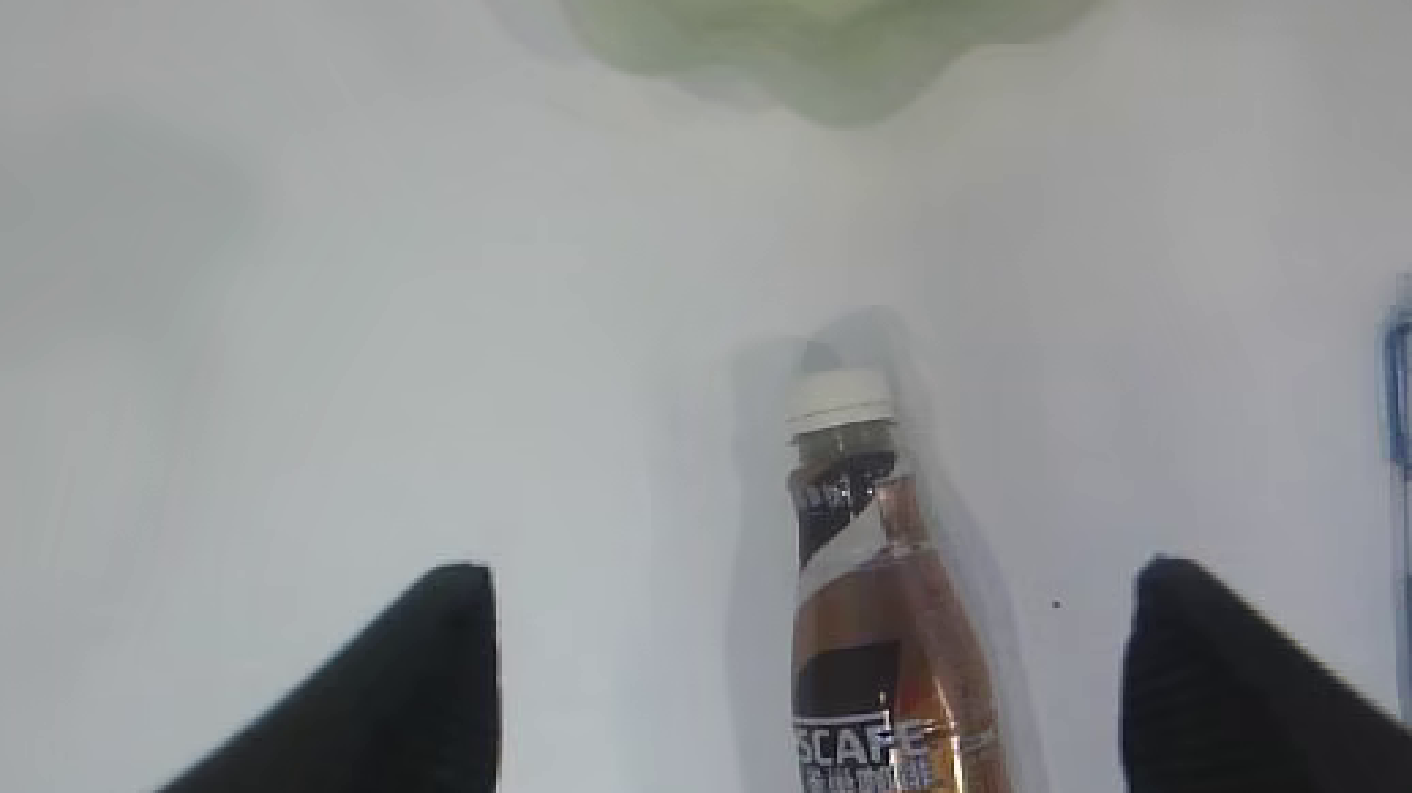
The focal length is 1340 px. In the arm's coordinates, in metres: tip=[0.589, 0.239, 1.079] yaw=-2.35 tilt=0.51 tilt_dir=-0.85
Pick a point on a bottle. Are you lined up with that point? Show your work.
Bottle: pixel (895, 761)
Where the gripper would land: (755, 545)
Gap right in the image ≈ 0.036 m
Gap up in the image ≈ -0.054 m
Image right, in the arm's axes = (cos(yaw), sin(yaw)) = (cos(-2.35), sin(-2.35)) = (-0.703, -0.711)
Image up, in the arm's axes = (-sin(yaw), cos(yaw)) = (0.711, -0.703)
Move = gap right * image right + gap up * image up = 0.036 * (-0.703, -0.711) + (-0.054) * (0.711, -0.703) = (-0.064, 0.012) m
Goal = tip + move = (0.589, 0.239) + (-0.064, 0.012) = (0.525, 0.251) m
Length of the move = sqrt((-0.064)^2 + 0.012^2) = 0.065 m
Lined up (within 0.02 m)? 0.065 >= 0.02, so no
